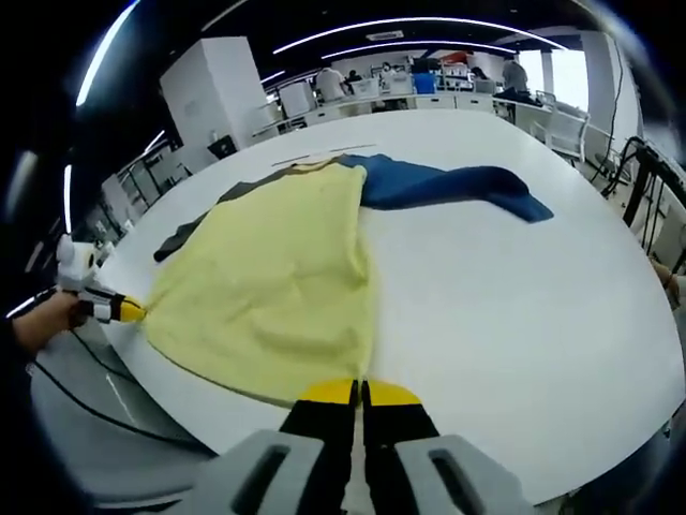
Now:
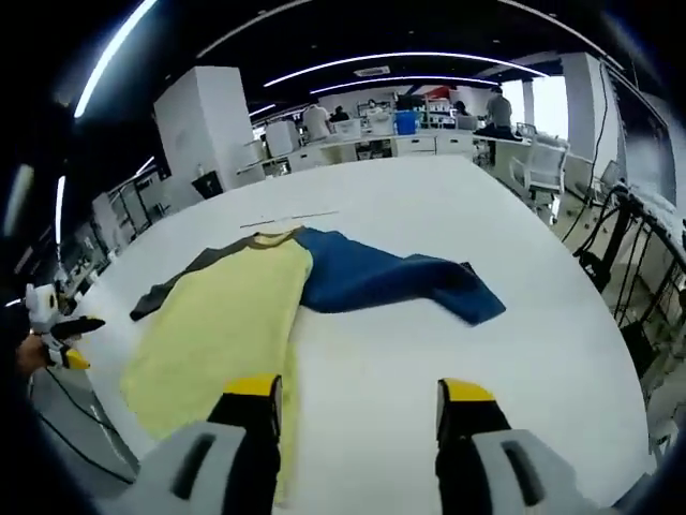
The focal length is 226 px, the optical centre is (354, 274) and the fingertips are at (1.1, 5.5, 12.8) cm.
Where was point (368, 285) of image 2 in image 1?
[424, 187]
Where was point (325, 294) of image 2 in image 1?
[384, 196]
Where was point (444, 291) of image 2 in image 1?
[497, 194]
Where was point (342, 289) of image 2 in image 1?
[400, 191]
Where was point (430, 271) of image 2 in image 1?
[483, 175]
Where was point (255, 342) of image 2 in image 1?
[316, 238]
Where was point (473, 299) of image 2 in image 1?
[526, 202]
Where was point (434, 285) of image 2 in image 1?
[488, 188]
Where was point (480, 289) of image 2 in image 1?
[530, 196]
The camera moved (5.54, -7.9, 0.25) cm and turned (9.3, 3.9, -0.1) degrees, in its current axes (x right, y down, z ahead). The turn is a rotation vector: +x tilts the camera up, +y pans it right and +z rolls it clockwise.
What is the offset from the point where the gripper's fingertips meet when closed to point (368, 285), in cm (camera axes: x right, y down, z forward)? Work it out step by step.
Match in image 1: (424, 187)
Lens distortion: too large to triangulate
Depth ≈ 26.6 cm
Right of the camera = (x − centre x) × depth / focal length = (368 − 354) × 26.6 / 226 = 1.6 cm
Down from the camera = (y − centre y) × depth / focal length = (285 − 274) × 26.6 / 226 = 1.3 cm
Offset = (right, down, depth) − fingertips = (1.6, 1.3, 26.6) − (1.1, 5.5, 12.8) = (0.5, -4.2, 13.8) cm
If I closed now, would that point be between the fingertips? no
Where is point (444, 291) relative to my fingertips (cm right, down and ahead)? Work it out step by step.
Match in image 1: (497, 194)
Lens distortion: too large to triangulate
Depth ≈ 24.3 cm
Right of the camera ≈ 10.2 cm
Down from the camera ≈ 1.9 cm
Offset = (right, down, depth) − fingertips = (10.2, 1.9, 24.3) − (1.1, 5.5, 12.8) = (9.1, -3.6, 11.5) cm
If I closed now, would that point be between the fingertips? no
